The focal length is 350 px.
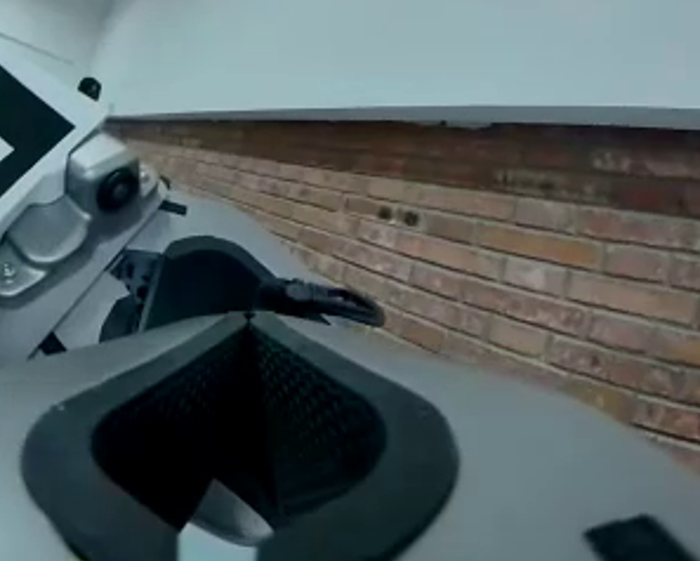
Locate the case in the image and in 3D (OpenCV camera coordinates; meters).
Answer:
(196, 279), at (-0.063, 0.002, 0.145)

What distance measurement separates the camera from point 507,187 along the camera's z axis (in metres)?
0.74

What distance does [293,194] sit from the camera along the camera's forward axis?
3.715 ft

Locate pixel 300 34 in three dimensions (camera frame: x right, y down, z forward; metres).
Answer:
(-0.133, -0.814, 1.000)

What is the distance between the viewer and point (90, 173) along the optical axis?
9.5cm

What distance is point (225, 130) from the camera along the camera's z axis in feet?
4.63

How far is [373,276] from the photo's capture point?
941 millimetres

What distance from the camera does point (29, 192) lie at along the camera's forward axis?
3.11 inches

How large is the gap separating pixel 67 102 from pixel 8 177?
4.2 centimetres

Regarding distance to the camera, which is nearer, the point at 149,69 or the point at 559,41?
the point at 559,41

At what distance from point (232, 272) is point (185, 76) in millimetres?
1857

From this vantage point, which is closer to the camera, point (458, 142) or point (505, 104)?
point (505, 104)

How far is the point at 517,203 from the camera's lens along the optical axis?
28.86 inches

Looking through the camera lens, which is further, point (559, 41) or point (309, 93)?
point (309, 93)

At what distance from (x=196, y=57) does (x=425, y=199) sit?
4.670 ft

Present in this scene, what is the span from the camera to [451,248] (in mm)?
820

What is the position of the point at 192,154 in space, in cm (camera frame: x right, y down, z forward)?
(-78.0, -60.3, 158.3)

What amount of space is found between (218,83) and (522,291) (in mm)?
1343
